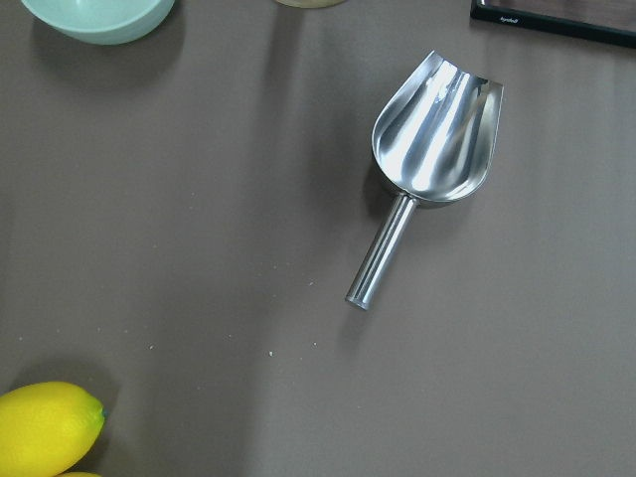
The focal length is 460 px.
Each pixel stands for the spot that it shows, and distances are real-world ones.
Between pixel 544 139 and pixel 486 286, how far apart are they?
0.14 m

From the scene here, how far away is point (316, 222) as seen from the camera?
39.2 centimetres

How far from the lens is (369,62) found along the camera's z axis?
1.355 ft

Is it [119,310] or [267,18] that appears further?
[267,18]

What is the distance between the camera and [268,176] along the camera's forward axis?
1.299 feet

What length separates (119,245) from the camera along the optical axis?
0.39m

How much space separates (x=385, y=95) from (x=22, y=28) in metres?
0.33

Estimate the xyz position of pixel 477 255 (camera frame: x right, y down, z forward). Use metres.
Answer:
(0.135, 0.016, 0.391)

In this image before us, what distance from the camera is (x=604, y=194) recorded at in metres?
0.40

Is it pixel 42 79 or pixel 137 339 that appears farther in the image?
pixel 42 79

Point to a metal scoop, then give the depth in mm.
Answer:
(438, 140), 384 mm

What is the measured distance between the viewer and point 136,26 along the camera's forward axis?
0.37 meters

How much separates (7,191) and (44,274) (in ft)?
0.26

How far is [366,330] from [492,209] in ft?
0.49

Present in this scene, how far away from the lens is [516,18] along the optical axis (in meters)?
0.41

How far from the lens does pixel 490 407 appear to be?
37.4cm

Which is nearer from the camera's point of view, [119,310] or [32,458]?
[32,458]

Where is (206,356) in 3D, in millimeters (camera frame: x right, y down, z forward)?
(-92, 97, 374)
